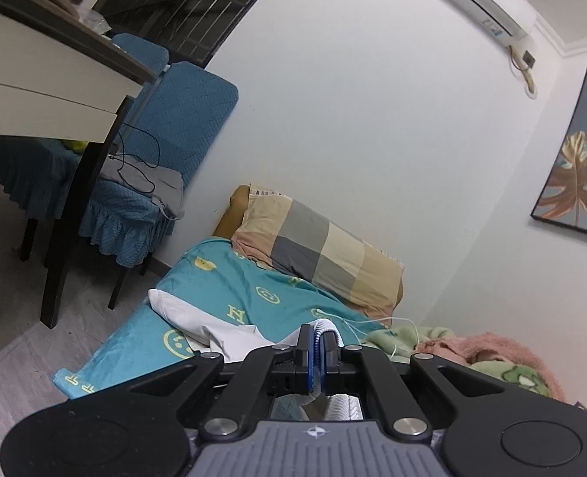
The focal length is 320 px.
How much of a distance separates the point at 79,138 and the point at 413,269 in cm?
153.0

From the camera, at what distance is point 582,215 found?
0.908 m

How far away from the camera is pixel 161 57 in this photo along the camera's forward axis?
120.7 cm

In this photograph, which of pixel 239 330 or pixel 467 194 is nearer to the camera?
pixel 239 330

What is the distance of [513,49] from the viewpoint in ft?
4.276

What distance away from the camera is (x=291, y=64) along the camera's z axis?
4.442 feet

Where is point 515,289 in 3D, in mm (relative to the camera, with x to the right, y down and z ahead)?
(969, 214, 1157)

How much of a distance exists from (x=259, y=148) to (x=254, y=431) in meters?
1.446

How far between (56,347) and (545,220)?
193.8 cm

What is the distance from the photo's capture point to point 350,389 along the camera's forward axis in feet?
0.317

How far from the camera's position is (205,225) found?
4.816ft

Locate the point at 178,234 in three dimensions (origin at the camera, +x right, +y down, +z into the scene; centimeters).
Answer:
(-55.1, -2.3, 147.6)

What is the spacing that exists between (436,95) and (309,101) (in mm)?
656

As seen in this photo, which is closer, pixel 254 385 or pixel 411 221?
pixel 254 385

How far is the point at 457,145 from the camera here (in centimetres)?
146.1

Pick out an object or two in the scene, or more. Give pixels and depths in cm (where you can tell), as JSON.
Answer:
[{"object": "sheet", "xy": [244, 287], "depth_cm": 85.8}, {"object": "desk", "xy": [41, 84]}, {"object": "checked pillow", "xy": [322, 253], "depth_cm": 123.7}, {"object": "garment", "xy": [327, 327]}, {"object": "white cable", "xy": [393, 317]}]

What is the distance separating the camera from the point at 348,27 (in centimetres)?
132.1

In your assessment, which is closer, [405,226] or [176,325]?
[176,325]
